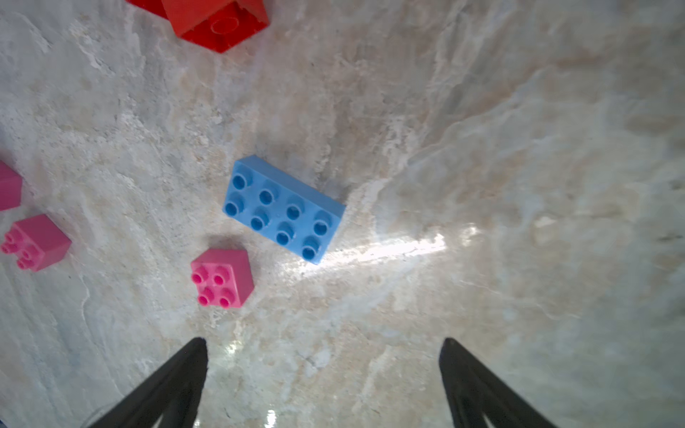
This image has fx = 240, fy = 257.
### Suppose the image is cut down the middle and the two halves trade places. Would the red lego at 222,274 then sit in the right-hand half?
yes

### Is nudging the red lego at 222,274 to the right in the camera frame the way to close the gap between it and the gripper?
yes

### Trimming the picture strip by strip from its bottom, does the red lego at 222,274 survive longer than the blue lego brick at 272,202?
no

